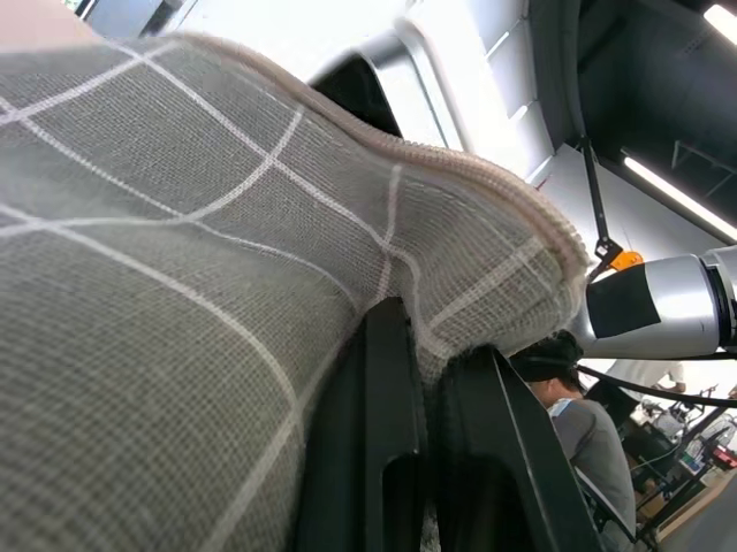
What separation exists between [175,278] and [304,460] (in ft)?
0.107

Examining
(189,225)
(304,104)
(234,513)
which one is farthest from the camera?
(304,104)

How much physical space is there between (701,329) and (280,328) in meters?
0.279

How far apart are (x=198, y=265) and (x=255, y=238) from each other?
25mm

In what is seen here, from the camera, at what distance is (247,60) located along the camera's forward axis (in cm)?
11.5

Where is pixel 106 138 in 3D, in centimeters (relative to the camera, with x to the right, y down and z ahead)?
(-5.4, -3.0, 9.4)

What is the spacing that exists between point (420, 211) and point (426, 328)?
0.030 meters

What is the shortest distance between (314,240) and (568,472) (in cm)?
6.9

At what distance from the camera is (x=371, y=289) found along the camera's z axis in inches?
4.02

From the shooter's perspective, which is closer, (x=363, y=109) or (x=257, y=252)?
(x=257, y=252)

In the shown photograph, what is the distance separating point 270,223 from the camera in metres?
0.103

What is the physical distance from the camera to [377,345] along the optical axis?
0.070m

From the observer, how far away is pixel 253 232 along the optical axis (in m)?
0.099

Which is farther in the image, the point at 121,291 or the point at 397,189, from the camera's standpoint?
the point at 397,189

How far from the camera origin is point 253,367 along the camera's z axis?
6.4 cm

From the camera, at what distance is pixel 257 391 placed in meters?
0.063

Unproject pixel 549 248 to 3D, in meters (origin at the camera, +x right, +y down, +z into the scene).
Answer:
(0.027, -0.005, 0.068)

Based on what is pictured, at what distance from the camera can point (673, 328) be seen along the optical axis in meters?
0.267

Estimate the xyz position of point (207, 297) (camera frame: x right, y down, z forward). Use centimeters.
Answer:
(-2.4, 0.3, 6.8)

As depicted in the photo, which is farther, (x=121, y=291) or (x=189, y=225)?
(x=189, y=225)

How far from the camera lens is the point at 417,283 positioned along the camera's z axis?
8.3 cm

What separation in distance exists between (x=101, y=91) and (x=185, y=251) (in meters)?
0.049

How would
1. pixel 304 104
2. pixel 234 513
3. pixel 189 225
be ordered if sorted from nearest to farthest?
pixel 234 513 → pixel 189 225 → pixel 304 104
